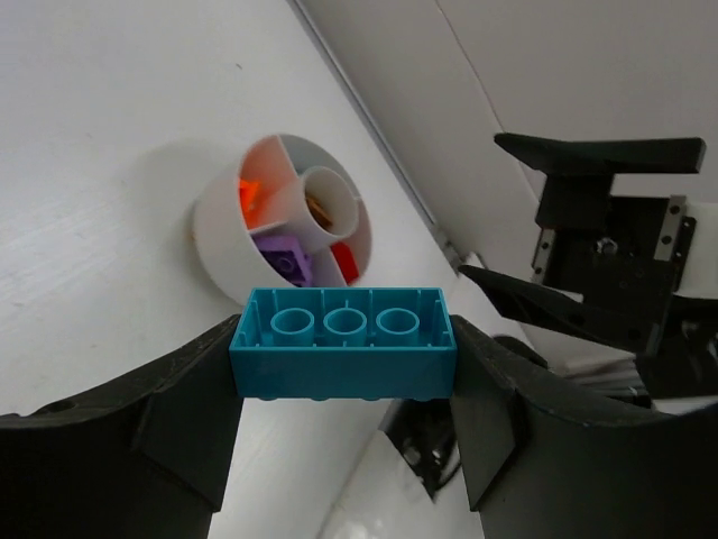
Does the spot at pixel (129, 160) lie farther from the camera than the spot at pixel (551, 513)?
Yes
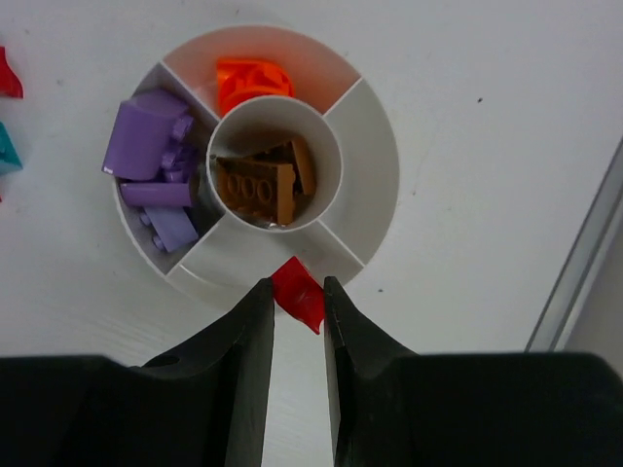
Does the spot at pixel (313, 294) lie farther from the camera than the spot at pixel (235, 365)?
Yes
